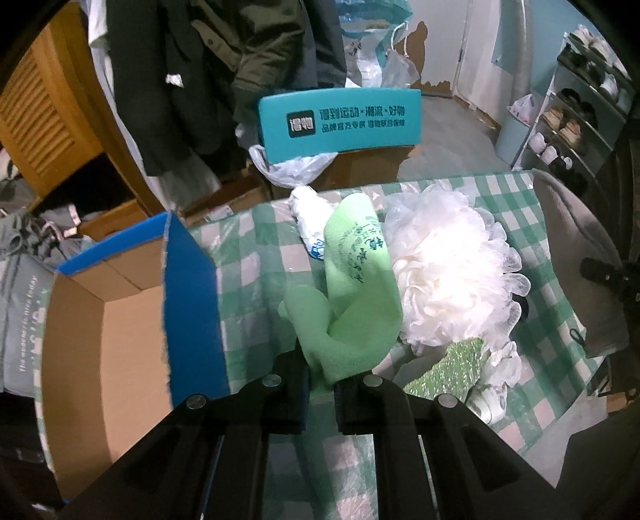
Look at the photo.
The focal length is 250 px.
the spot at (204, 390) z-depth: 6.6 inches
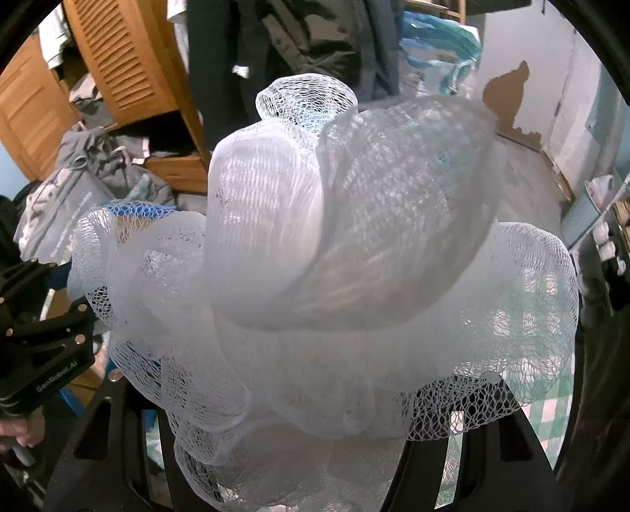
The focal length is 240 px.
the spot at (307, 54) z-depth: 13.8 inches
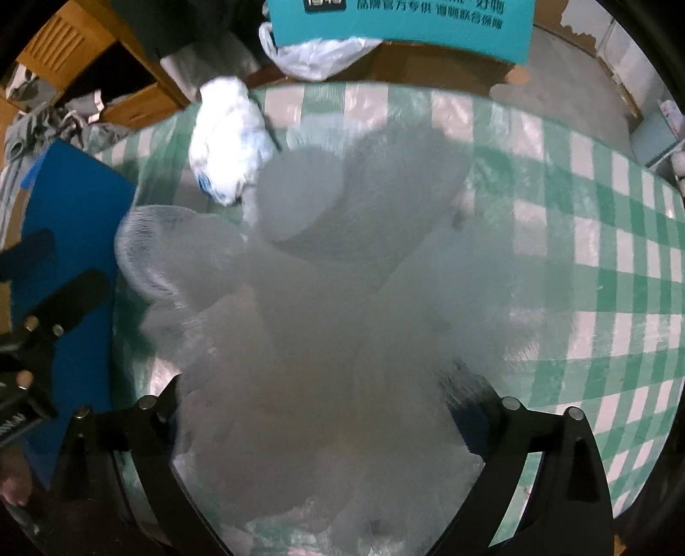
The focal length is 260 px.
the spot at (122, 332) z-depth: 6.8 inches
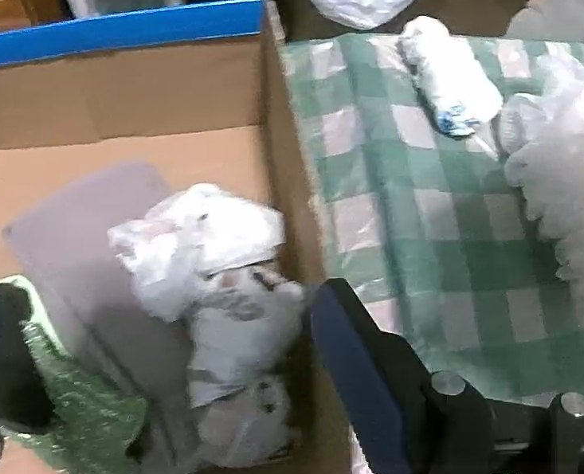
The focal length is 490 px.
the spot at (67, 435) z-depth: 8.5 inches
